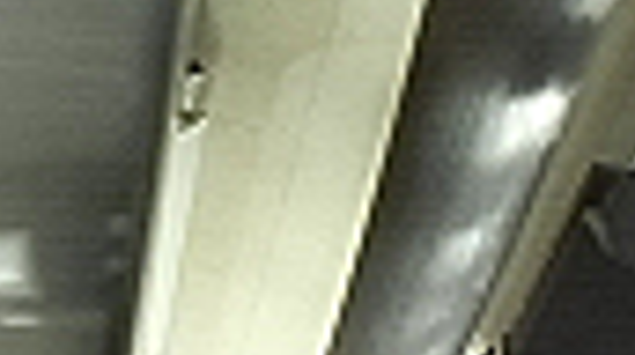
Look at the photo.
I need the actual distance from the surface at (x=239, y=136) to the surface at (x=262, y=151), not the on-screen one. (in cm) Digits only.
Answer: 3.6
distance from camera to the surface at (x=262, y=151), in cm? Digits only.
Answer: 92.2
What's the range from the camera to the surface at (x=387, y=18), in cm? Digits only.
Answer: 75.1
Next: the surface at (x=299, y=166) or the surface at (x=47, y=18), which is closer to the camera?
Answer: surface at (x=47, y=18)
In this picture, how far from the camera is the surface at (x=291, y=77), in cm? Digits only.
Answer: 84.3
